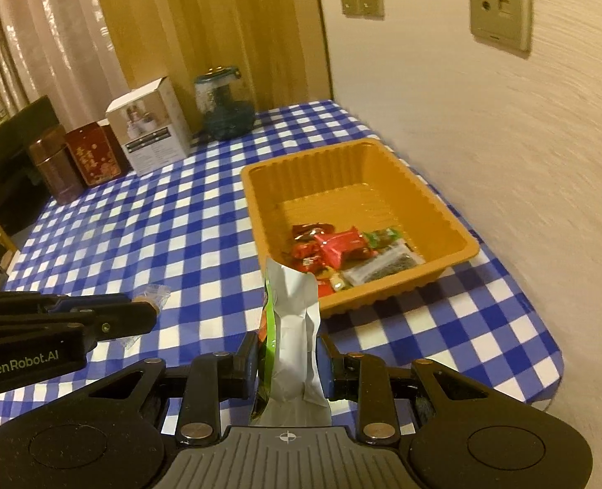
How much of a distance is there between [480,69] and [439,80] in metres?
0.086

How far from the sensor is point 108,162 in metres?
0.626

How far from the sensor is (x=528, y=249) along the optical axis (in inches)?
10.90

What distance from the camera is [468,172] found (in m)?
0.357

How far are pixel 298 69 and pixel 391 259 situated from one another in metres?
0.610

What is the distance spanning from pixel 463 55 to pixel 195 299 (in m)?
0.440

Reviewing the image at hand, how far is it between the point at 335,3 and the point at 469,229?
21.68 inches

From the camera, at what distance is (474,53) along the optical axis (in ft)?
0.850

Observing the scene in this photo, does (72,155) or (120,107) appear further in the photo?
(72,155)

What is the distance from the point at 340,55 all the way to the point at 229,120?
0.303 meters

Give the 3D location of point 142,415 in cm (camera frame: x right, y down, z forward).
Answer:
(-3.6, 3.8, 5.6)

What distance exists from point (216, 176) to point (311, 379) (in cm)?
51.1

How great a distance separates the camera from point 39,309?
0.423 feet

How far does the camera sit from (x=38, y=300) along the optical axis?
130 mm

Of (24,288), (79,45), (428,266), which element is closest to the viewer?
(428,266)

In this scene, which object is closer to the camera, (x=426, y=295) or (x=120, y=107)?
(x=426, y=295)

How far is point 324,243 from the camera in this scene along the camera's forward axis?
0.347 meters

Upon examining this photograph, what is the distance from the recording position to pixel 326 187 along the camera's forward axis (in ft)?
1.543

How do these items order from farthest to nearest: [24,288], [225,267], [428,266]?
[24,288] → [225,267] → [428,266]

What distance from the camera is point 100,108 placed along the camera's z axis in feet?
4.216

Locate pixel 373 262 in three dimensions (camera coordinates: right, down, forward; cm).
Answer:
(7.8, 1.9, 32.9)

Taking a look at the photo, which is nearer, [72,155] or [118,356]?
[118,356]

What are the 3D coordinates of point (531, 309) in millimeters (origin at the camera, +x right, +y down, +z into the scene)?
(261, 67, 273)
